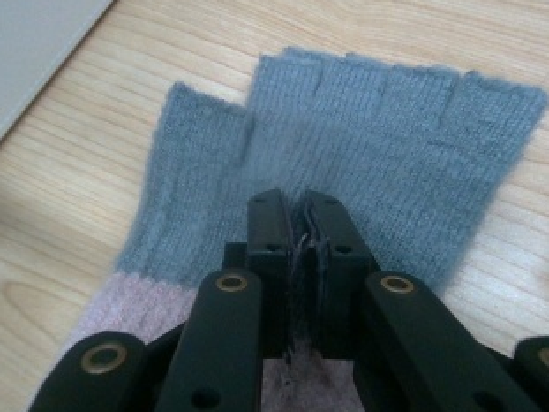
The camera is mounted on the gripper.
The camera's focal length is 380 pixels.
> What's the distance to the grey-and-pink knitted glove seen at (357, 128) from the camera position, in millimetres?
About 125 millimetres.
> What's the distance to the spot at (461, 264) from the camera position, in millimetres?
About 130 millimetres.
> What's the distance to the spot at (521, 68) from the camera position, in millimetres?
About 164 millimetres.
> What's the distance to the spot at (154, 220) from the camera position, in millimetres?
About 117 millimetres.
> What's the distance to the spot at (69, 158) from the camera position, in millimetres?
About 148 millimetres.
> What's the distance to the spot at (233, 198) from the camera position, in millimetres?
About 114 millimetres.
